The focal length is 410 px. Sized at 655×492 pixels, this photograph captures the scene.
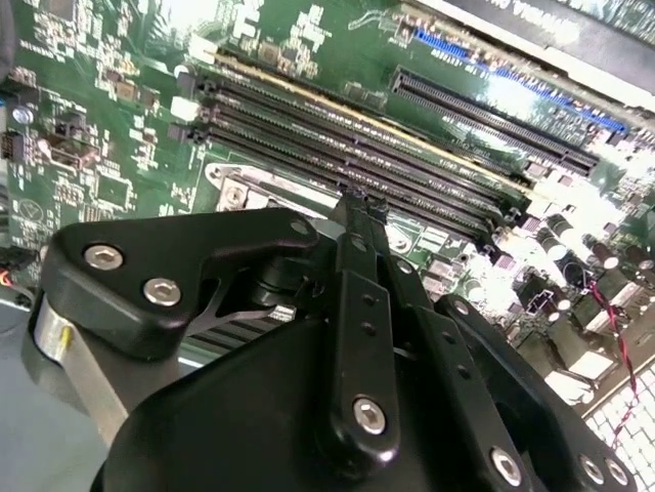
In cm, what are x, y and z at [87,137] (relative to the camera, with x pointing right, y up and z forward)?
(-10.8, 4.8, 18.3)

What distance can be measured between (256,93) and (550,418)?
145 millimetres

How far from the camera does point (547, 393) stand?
0.310ft

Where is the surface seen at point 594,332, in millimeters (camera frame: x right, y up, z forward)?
(133, -44, 199)

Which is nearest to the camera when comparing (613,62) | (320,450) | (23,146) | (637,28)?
(320,450)

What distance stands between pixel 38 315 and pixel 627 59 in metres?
0.135

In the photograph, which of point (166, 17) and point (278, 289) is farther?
point (166, 17)

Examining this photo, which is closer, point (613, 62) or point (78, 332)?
point (78, 332)

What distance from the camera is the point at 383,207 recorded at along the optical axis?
0.514 ft

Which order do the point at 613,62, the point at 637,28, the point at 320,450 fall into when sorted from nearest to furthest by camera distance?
the point at 320,450
the point at 613,62
the point at 637,28

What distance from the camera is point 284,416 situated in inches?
2.53

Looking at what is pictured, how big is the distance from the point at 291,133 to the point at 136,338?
122 millimetres

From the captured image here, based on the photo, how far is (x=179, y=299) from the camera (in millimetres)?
72

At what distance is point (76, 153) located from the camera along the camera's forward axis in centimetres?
17.6

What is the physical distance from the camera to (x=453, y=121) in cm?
16.6

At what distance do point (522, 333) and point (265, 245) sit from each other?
180 mm

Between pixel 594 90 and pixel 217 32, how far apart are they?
0.428 ft

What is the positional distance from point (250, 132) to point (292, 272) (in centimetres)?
9.0

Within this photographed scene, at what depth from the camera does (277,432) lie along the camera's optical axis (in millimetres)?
61

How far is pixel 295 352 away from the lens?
7.7cm

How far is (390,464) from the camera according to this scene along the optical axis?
0.064 metres

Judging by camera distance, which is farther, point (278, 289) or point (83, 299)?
point (278, 289)

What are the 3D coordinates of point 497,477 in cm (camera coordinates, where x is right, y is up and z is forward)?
(2.6, -3.5, 6.1)
